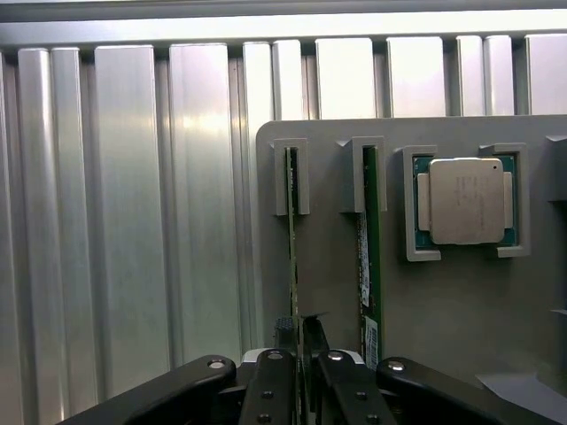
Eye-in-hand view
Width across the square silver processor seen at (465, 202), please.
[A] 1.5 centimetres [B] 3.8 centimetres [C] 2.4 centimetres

B

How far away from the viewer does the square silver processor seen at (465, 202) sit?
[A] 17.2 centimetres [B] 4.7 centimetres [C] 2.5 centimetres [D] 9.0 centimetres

A

